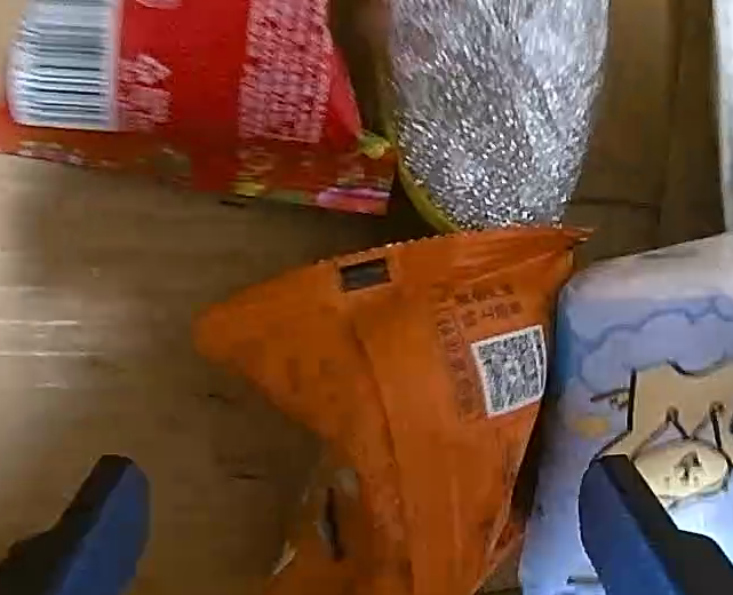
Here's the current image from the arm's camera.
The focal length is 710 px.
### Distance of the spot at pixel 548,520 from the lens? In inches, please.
approximately 6.0 inches

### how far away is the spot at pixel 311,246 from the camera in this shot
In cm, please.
approximately 16.8 centimetres

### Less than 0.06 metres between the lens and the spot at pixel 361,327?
nope

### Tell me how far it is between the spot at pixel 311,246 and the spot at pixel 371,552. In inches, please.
approximately 2.8 inches

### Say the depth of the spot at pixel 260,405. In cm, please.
approximately 17.8 centimetres

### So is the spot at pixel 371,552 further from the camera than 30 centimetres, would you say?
nope

